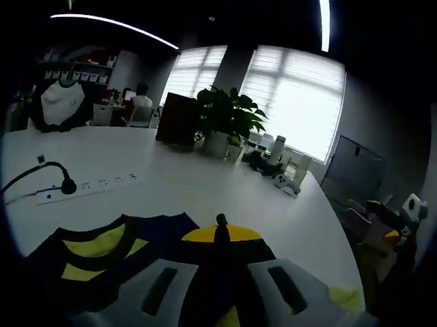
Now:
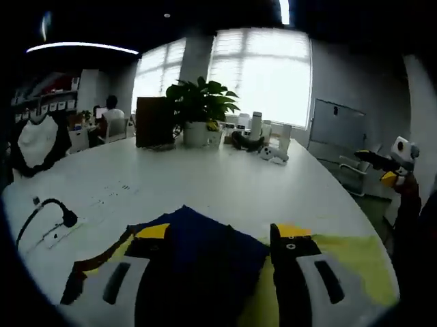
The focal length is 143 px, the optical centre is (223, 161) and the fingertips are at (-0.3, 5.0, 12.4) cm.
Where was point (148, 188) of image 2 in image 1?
[154, 184]
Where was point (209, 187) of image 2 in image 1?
[216, 201]
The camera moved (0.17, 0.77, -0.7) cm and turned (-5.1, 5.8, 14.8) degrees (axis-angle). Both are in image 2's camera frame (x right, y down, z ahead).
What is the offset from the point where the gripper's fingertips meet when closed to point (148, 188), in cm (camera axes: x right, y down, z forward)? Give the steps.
Same point in image 1: (154, 184)
Lens distortion: too large to triangulate
Depth by eye ≈ 30.0 cm
Right of the camera ≈ -17.6 cm
Down from the camera ≈ 6.3 cm
From the fingertips = (right, down, depth) − fingertips = (-17.6, 6.3, 30.0) − (-0.3, 5.0, 12.4) = (-17.3, 1.3, 17.6) cm
Between the fingers? no
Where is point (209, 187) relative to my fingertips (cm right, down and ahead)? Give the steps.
Same point in image 1: (216, 201)
Lens distortion: small
Without the rotation = (216, 201) rotated by (5.1, -5.8, -14.8) degrees = (211, 190)
Shift in y = 190 − 187 = 3 px, too small to triangulate
Depth by eye ≈ 34.2 cm
Right of the camera = (x − centre x) × depth / focal length = (209 − 223) × 34.2 / 143 = -3.3 cm
Down from the camera = (y − centre y) × depth / focal length = (187 − 161) × 34.2 / 143 = 6.2 cm
From the fingertips = (right, down, depth) − fingertips = (-3.3, 6.2, 34.2) − (-0.3, 5.0, 12.4) = (-3.0, 1.2, 21.8) cm
Between the fingers? no
